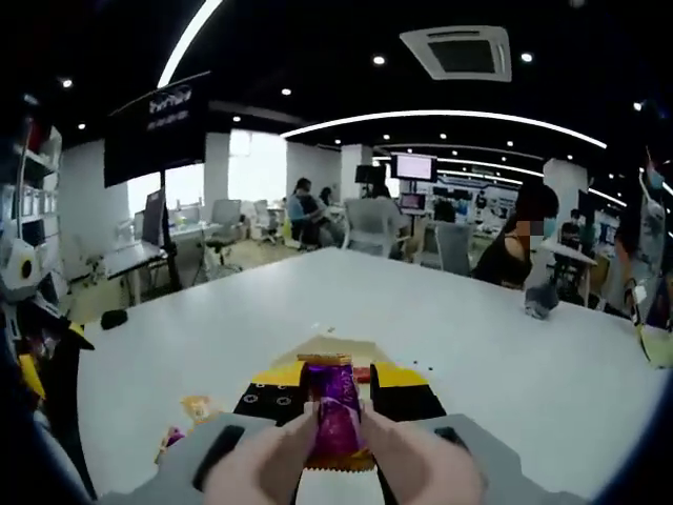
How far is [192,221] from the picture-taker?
2235 mm

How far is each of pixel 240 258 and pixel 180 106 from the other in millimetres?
3164

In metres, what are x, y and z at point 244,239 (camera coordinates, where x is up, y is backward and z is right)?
(0.469, -4.588, -2.115)

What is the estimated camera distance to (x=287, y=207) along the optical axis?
274.4 cm

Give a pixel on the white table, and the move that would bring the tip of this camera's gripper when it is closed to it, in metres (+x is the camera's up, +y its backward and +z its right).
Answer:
(462, 337), offset (-0.122, -0.311, 0.270)

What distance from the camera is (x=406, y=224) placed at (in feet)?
6.400

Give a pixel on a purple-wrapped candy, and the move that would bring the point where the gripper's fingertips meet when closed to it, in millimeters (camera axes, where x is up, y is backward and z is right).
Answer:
(334, 412), offset (-17, 39, -14)

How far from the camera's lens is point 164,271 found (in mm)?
2519

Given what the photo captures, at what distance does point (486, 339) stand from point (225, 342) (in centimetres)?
58.5

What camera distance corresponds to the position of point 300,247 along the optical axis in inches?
154.89

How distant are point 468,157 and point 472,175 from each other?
1.727 feet

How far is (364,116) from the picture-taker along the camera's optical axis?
3.472 meters

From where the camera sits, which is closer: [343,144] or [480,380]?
[480,380]

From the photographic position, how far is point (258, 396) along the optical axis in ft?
0.225

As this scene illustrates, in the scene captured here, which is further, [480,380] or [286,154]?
[286,154]

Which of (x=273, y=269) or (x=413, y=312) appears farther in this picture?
(x=273, y=269)

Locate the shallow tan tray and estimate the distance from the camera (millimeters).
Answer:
(329,348), 392 millimeters

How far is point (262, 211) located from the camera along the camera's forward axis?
14.214 feet

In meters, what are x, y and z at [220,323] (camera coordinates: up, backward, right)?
(-0.151, -0.465, -0.288)

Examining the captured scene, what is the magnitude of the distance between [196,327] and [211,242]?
2.297 meters
